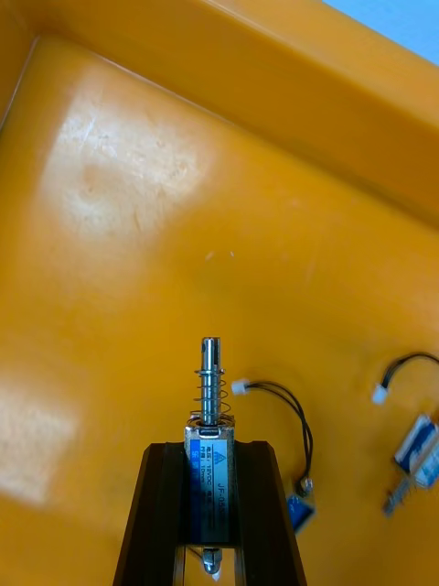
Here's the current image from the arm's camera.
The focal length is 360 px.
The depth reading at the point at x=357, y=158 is 14 centimetres.
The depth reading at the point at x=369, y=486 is 19 centimetres.
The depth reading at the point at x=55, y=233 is 17 centimetres.
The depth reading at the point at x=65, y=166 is 16 centimetres.
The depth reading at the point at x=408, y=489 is 17 centimetres.
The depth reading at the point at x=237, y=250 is 17 centimetres.
